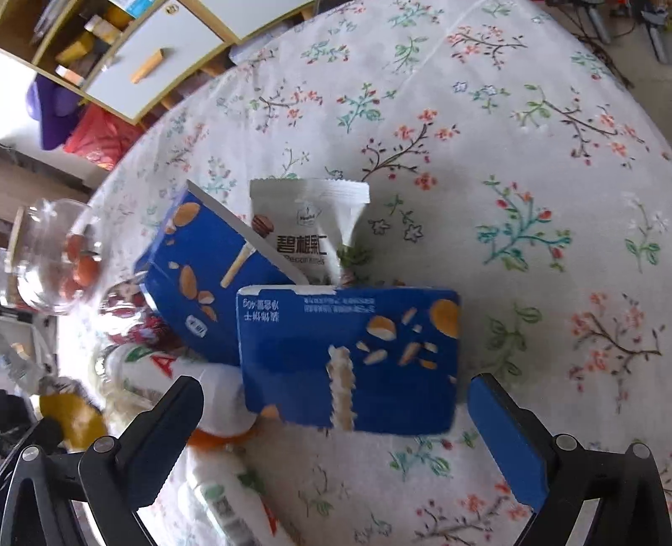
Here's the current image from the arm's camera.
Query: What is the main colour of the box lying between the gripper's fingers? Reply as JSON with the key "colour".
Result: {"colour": "blue"}
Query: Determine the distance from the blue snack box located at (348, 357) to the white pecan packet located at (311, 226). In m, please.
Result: 0.073 m.
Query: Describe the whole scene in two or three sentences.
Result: A table with a flower-patterned cloth holds two blue boxes, a pale packet, a clear jar with reddish items inside and some white bottle-like containers, mostly gathered on the left. Two black gripper fingers come in from the bottom of the view. Behind the table is a wooden-edged cabinet with white fronts and open shelves, with red and purple items beside it.
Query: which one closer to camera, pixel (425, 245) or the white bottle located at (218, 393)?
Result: The white bottle located at (218, 393).
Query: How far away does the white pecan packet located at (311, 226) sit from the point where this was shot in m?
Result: 0.153 m.
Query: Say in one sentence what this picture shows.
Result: A gripper with two black fingers is reaching towards blue snack boxes, a small packet and other items on a table covered with a floral cloth.
